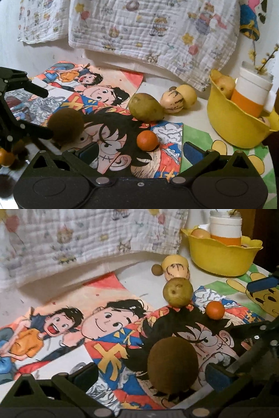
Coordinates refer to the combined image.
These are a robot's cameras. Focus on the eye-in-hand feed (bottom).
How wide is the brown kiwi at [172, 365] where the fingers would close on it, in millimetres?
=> Probably around 53 millimetres.
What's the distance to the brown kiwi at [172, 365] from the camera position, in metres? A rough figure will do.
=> Roughly 0.16 metres.
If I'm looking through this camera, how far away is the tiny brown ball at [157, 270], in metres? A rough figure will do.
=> Estimated at 0.38 metres.
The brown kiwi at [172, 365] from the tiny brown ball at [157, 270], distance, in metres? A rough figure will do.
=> That's roughly 0.28 metres.
